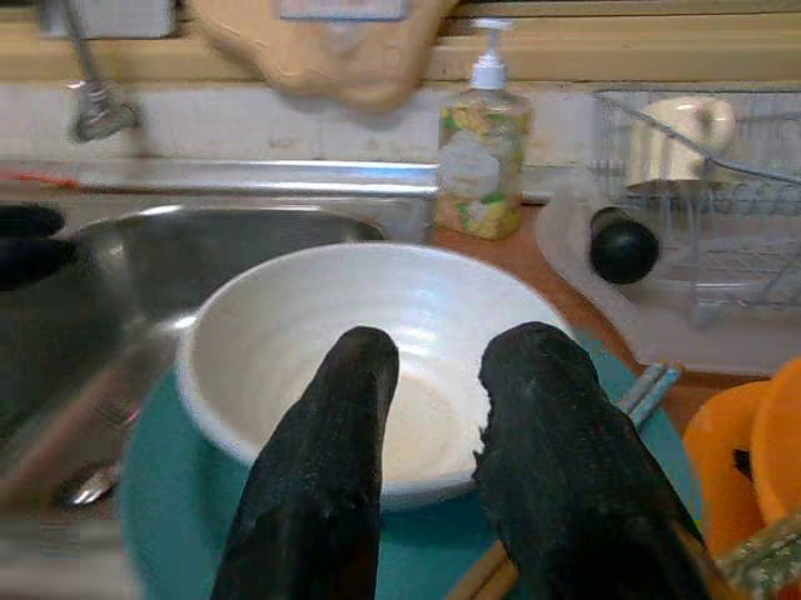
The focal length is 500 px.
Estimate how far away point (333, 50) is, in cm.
52.5
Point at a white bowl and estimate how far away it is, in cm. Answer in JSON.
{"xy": [259, 338], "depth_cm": 25.3}
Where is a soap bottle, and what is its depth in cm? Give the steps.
Pixel: (484, 124)
Opposite edges: (441, 123), (528, 132)
Apparent size = sqrt((528 - 441)^2 + (132 - 123)^2) = 87 px
Physical size: about 7.8 cm
Depth = focal length * physical size / apparent size = 500 * 7.8 / 87 = 44.8 cm
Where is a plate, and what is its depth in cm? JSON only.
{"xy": [182, 486], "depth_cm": 20.4}
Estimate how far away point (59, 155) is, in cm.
63.8
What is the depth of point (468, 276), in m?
0.267
